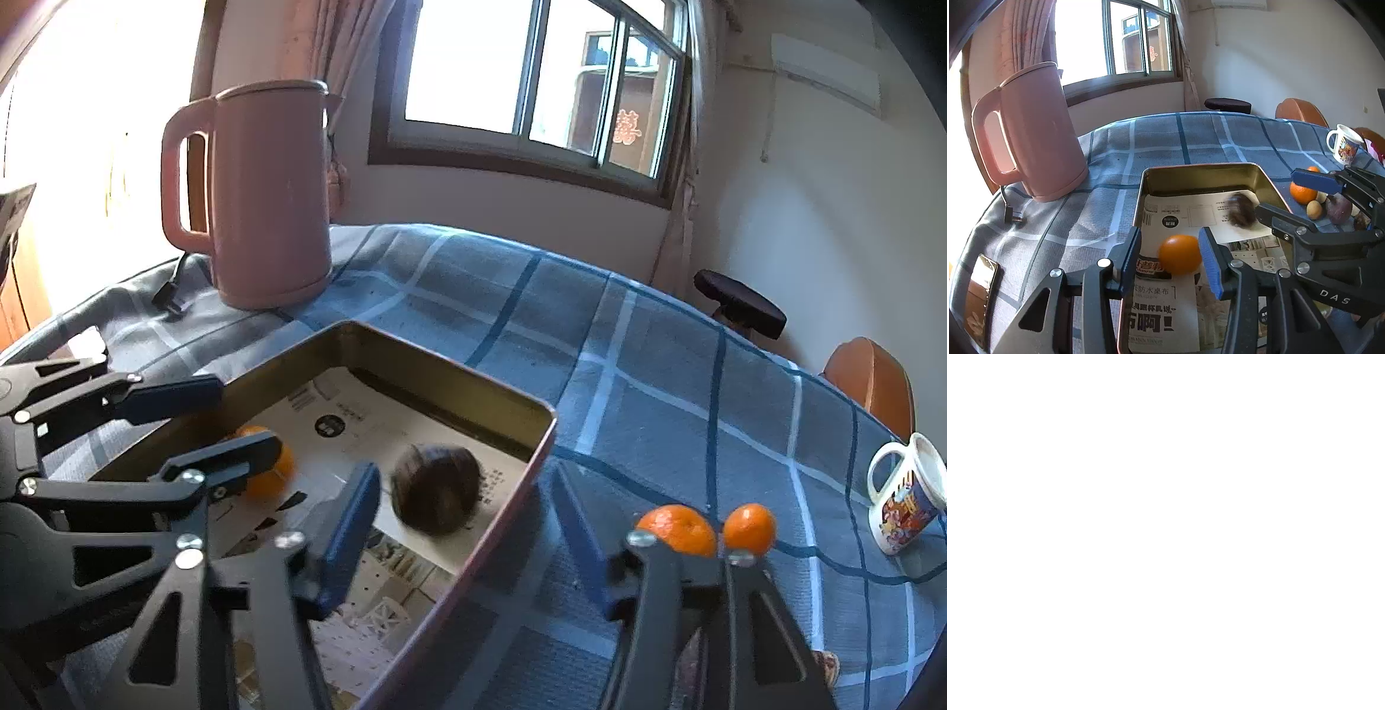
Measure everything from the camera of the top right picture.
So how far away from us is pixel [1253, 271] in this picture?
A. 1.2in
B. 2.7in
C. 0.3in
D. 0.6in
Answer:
B
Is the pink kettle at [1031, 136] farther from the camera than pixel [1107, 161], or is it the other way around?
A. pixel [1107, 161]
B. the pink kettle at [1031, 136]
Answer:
A
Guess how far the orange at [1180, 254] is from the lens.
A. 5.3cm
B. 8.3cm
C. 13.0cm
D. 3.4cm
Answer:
C
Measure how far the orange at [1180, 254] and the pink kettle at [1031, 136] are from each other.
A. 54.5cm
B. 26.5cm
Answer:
B
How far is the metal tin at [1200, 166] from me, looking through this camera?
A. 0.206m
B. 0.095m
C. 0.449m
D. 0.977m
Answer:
A
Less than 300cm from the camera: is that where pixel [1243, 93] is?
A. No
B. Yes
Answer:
B
